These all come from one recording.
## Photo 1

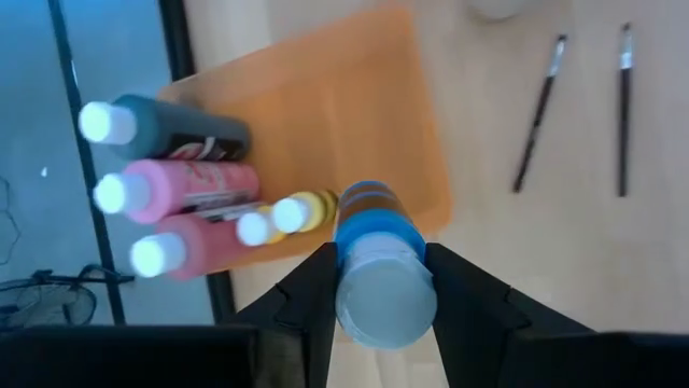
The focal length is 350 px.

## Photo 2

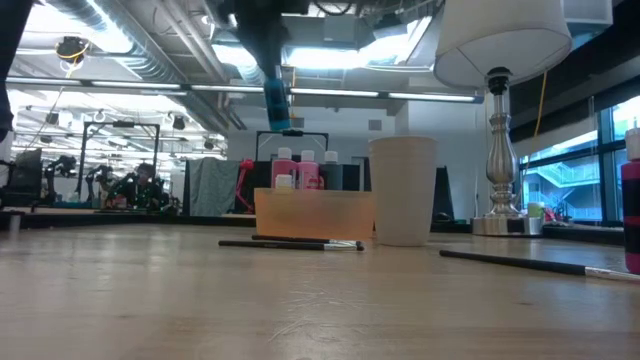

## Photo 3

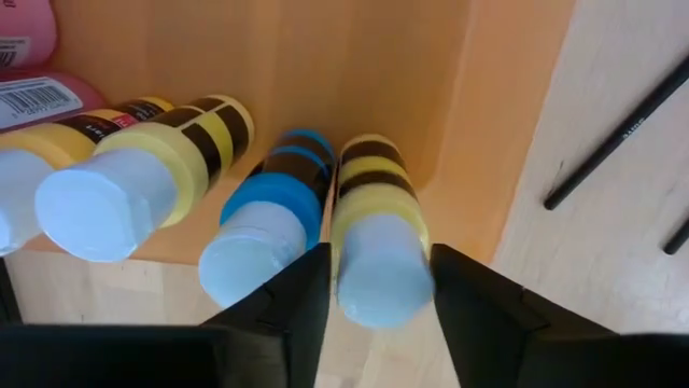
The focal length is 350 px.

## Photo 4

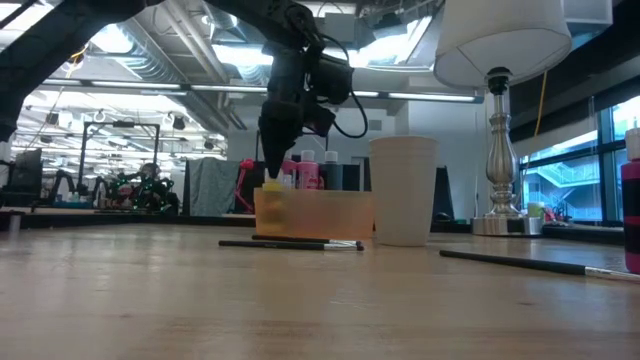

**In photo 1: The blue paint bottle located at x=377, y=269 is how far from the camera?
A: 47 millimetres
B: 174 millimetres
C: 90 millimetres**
C

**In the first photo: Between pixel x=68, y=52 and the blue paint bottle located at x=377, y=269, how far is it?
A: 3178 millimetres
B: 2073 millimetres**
B

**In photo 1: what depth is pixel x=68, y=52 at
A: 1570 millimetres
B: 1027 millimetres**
A

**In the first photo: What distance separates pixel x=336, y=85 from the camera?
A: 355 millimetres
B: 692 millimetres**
A

